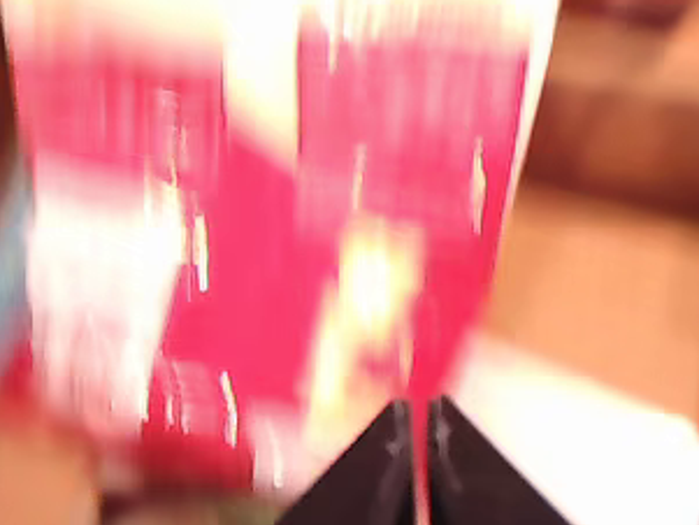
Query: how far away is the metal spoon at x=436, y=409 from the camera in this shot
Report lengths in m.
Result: No metal spoon visible.
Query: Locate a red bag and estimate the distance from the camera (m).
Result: x=275, y=168, 0.232 m
